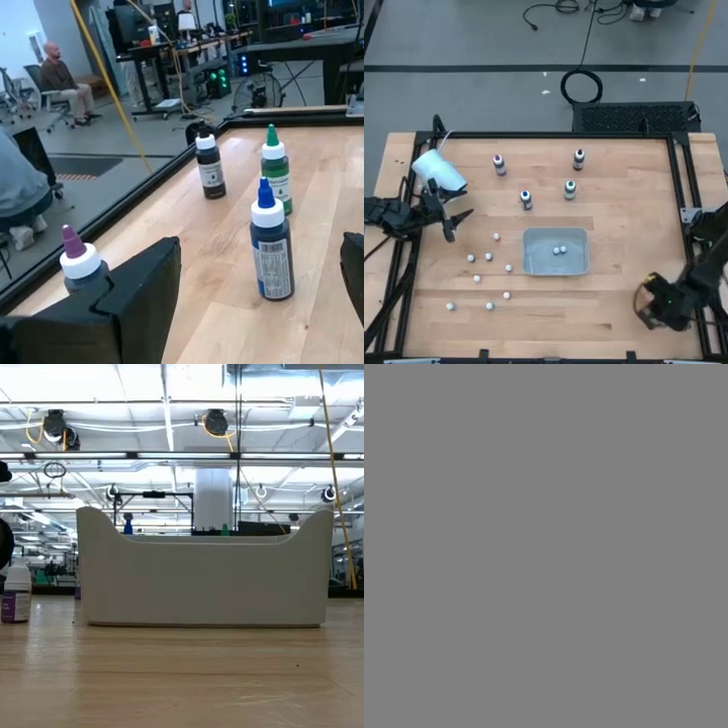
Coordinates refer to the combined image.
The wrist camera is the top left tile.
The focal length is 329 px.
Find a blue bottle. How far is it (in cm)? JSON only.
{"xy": [271, 243], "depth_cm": 27.6}
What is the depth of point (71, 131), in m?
4.559
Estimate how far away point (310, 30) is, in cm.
120.2
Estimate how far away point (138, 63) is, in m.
3.917
